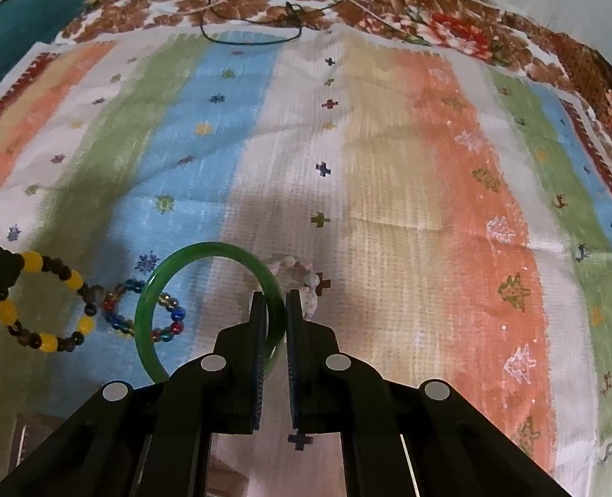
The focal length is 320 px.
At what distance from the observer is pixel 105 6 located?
50.9 cm

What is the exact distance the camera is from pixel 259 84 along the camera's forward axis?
36.9 centimetres

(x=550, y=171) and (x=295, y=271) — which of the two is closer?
(x=295, y=271)

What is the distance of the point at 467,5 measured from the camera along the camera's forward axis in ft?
1.761

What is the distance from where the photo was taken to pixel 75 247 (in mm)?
238

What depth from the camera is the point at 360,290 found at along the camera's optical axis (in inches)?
9.34

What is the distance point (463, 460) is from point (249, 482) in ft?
0.569

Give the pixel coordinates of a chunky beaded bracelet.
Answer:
[43, 302]

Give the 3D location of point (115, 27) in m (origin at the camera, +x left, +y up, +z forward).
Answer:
(0.414, 0.486, 0.477)

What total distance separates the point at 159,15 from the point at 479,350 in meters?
0.791

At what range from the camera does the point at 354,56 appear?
0.416m

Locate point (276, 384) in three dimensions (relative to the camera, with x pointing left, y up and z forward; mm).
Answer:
(19, -92, 199)

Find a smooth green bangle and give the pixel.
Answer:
(159, 282)

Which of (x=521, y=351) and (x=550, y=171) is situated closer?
(x=521, y=351)

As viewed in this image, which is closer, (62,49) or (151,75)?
(151,75)

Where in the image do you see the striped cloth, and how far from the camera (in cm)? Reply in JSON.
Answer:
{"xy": [385, 148], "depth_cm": 31.8}

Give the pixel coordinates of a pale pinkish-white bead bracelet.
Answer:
(302, 271)

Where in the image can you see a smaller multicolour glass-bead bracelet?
(178,314)

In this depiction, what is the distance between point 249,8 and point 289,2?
8.6cm

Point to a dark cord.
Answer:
[253,44]

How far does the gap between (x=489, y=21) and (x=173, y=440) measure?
89.5cm

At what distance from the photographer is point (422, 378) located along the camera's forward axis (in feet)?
0.680

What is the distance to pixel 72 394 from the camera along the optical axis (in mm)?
174
